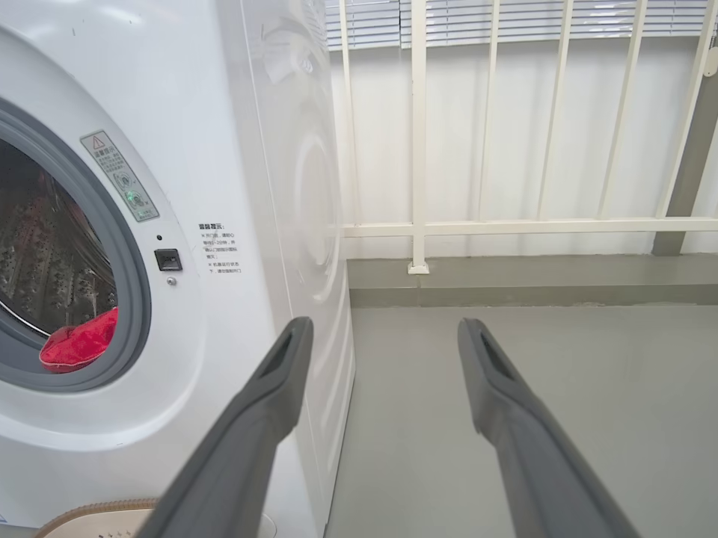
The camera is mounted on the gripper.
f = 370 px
The photo places the white railing at (568, 225) at a depth of 122.6 cm.
Seen from the camera, of the surface at (98, 216) and the surface at (379, 141) the further one is the surface at (379, 141).
Between the white railing at (568, 225) and the surface at (609, 134), the distance is 32.7 cm.
